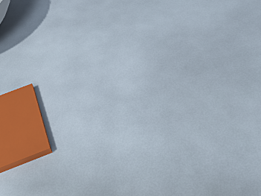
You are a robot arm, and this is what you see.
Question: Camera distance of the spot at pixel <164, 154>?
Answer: 18 centimeters.

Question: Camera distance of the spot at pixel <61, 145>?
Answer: 20 centimeters.

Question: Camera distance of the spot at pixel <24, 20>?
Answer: 30 centimeters.

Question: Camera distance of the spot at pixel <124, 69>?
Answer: 24 centimeters.

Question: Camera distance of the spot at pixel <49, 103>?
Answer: 22 centimeters.

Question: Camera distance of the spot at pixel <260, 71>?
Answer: 22 centimeters.

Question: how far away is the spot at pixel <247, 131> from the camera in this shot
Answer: 19 centimeters.

